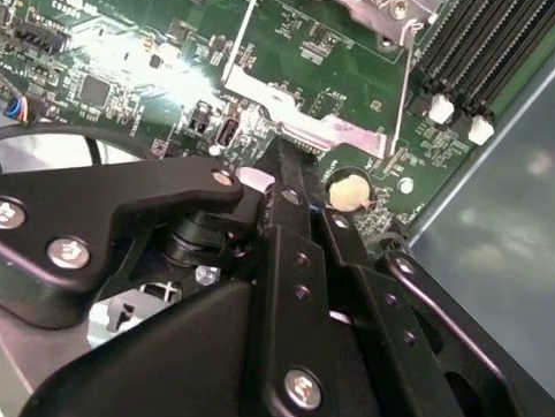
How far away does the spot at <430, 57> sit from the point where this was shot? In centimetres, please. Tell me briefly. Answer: Along the camera's viewing axis, the spot at <430, 57> is 18.8 cm out.
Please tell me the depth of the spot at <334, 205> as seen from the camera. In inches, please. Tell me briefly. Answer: The depth of the spot at <334, 205> is 8.7 in.
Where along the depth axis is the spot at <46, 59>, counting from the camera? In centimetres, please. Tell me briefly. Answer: Relative to the camera, the spot at <46, 59> sits at a depth of 18.4 cm.
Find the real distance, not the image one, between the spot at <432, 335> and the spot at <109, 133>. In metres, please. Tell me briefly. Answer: The spot at <109, 133> lies at a distance from the spot at <432, 335> of about 0.153 m.
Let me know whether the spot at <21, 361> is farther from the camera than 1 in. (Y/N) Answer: Y
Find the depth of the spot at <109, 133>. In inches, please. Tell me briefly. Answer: Along the camera's viewing axis, the spot at <109, 133> is 7.7 in out.
